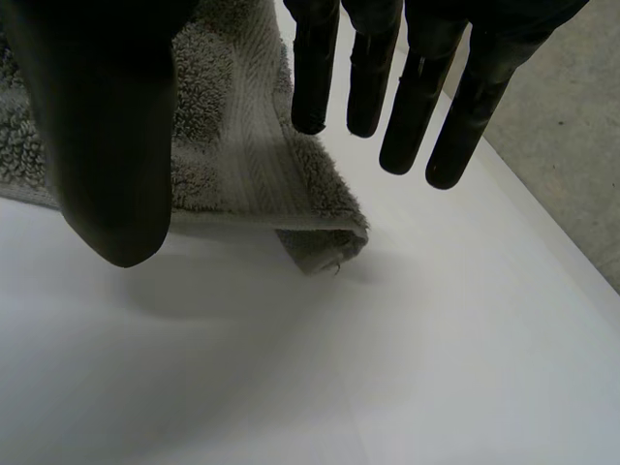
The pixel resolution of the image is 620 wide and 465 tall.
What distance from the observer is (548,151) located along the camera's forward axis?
0.61 m

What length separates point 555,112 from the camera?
0.61 m

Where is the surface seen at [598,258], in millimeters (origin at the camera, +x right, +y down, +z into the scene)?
(416, 41, 539)

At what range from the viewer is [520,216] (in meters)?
0.46

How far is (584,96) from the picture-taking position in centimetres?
58.6

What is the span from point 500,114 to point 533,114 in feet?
0.19

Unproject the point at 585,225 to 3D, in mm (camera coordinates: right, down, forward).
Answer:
(411, -6, 557)

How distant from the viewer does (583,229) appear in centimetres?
55.9

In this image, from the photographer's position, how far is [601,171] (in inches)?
21.74

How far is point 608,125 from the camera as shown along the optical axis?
1.817 feet

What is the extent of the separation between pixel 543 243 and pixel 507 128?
1.060 ft

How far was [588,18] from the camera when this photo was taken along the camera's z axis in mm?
600

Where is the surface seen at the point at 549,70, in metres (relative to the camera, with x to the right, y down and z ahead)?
(0.408, -0.267, 0.633)

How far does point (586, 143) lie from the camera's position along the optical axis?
1.879 feet
